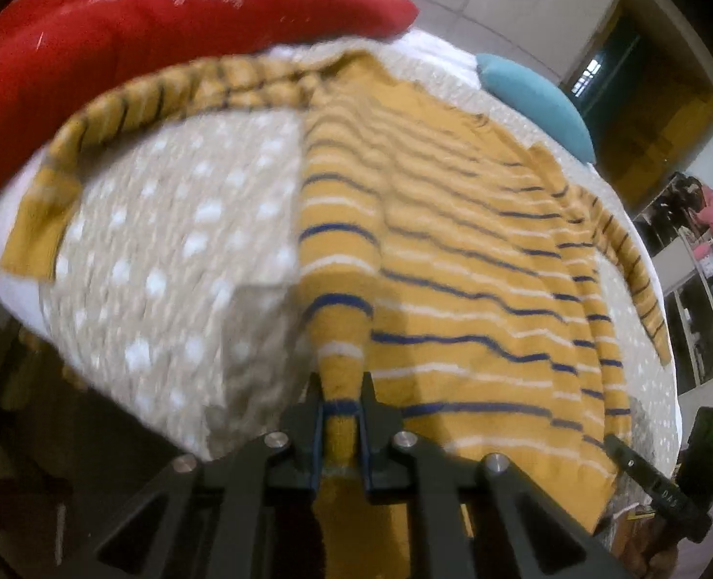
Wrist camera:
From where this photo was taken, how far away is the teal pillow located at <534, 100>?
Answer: 587 millimeters
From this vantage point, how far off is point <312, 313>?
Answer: 131 millimeters
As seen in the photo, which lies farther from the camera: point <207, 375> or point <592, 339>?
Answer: Point <592, 339>
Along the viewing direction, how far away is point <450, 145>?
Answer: 308 millimeters
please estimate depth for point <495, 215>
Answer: 260 millimeters
